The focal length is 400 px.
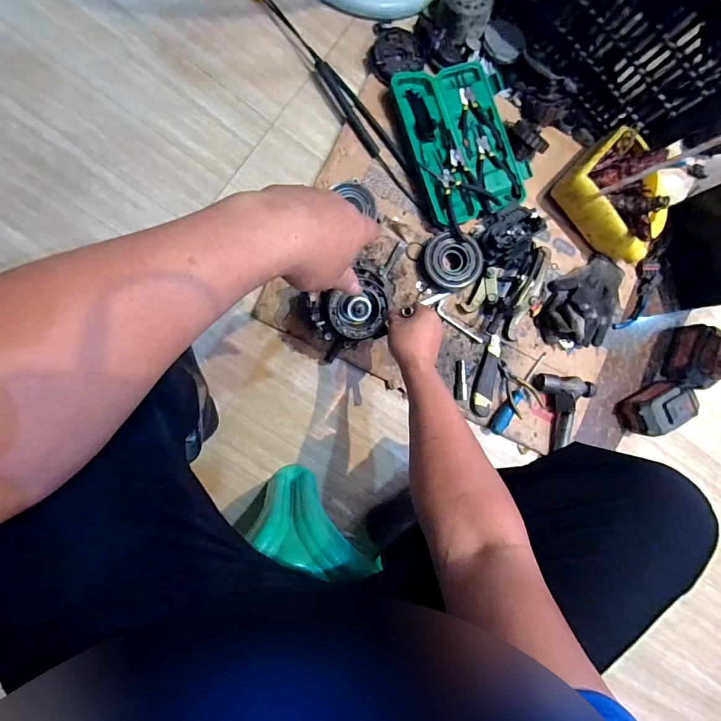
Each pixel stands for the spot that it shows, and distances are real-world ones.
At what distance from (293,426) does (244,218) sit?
553 millimetres

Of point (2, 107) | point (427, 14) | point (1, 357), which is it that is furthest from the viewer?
point (427, 14)

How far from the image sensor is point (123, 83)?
712mm

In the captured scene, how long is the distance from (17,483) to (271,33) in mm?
890

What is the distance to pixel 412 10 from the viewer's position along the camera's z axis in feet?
2.667

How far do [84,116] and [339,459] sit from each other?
2.500ft

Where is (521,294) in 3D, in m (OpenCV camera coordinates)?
(0.297, -0.122, 0.734)

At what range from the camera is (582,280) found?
2.731ft

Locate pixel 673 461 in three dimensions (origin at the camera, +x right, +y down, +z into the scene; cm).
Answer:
(73.3, 23.6, 92.9)

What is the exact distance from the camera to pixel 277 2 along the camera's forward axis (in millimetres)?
753

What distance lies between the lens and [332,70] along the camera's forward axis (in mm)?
744

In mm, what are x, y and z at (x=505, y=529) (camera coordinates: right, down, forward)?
(134, 157, 367)

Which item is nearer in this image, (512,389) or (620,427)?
(512,389)

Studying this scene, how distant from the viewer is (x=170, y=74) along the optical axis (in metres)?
0.724

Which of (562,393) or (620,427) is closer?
(562,393)

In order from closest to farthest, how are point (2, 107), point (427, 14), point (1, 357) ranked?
point (1, 357), point (2, 107), point (427, 14)

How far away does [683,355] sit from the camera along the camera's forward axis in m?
0.854

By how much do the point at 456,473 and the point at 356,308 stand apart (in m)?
0.267

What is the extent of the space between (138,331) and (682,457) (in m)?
1.152

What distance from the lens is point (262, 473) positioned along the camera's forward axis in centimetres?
72.1

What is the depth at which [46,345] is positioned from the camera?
17.1 centimetres

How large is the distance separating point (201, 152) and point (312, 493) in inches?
25.23
